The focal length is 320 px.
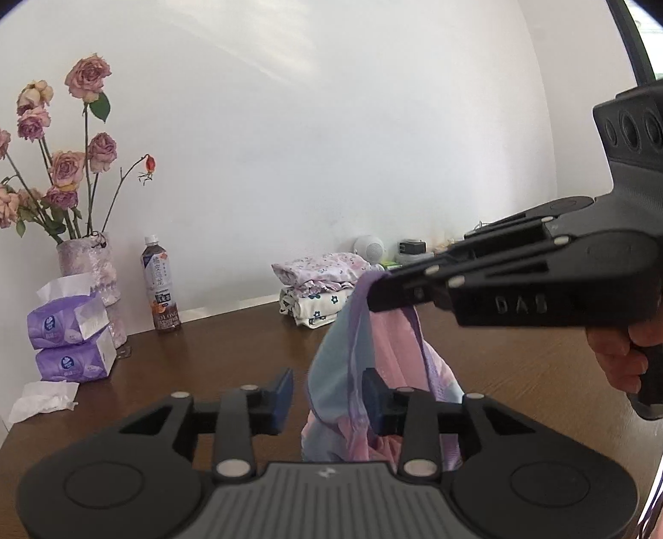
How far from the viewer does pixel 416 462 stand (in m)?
0.058

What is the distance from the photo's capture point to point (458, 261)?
156 mm

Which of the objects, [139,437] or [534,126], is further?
[534,126]

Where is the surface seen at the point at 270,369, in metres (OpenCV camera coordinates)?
(-0.090, 0.145, 0.445)

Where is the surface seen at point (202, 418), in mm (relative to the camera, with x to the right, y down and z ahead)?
(-41, 46, 87)

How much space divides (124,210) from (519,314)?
751mm

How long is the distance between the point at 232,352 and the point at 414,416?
18.78 inches

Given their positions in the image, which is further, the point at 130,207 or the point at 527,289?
the point at 130,207

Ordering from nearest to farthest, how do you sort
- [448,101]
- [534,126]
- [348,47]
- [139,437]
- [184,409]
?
1. [139,437]
2. [184,409]
3. [348,47]
4. [448,101]
5. [534,126]

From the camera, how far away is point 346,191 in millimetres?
847

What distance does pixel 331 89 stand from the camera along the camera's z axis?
77.5 cm

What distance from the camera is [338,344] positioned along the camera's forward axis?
0.163 metres

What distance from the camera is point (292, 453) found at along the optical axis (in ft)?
0.885

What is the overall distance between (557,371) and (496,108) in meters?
1.168

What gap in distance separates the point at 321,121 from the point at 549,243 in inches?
30.81

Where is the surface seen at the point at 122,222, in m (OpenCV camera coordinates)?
(-0.471, -0.119, 0.604)

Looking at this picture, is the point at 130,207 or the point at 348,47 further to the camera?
the point at 348,47

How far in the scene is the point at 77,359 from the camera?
15.11 inches

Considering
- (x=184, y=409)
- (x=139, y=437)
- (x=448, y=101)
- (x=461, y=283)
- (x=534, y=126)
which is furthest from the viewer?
(x=534, y=126)

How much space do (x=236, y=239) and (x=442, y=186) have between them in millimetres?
679

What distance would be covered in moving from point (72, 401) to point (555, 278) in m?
0.573

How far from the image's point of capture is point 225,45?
2.064ft

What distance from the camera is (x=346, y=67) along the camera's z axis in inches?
30.77
